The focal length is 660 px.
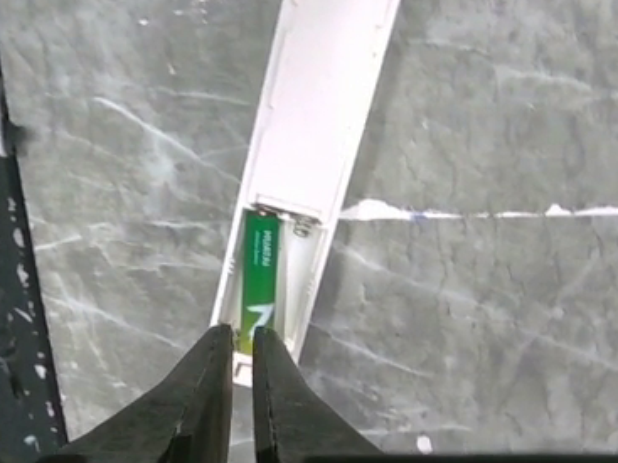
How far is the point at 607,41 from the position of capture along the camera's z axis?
19.0cm

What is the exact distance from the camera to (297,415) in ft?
0.304

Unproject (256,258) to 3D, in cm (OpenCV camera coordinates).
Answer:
(-1.5, 0.8, 19.3)

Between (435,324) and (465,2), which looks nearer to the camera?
(465,2)

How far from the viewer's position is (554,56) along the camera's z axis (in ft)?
0.630

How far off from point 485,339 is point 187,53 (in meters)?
0.131

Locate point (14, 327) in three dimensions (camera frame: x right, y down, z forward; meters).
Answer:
(-0.106, 0.035, 0.231)

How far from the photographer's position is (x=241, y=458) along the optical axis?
24.1 cm

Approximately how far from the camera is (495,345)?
22.0cm

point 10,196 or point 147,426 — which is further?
point 10,196

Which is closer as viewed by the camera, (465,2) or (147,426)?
(147,426)

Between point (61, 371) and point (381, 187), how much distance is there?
134mm

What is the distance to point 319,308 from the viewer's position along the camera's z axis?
0.221 metres

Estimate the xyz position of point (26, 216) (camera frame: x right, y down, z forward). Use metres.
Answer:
(-0.096, -0.005, 0.219)

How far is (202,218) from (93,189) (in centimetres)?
3.7

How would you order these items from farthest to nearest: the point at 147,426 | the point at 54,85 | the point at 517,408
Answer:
the point at 517,408 > the point at 54,85 > the point at 147,426

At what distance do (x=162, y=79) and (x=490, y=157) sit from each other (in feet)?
0.333

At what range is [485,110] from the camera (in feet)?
0.649

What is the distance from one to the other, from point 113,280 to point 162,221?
0.029 metres

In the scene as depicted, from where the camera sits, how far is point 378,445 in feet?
0.770

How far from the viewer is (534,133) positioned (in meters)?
0.199

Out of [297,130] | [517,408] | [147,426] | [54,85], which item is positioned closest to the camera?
[147,426]
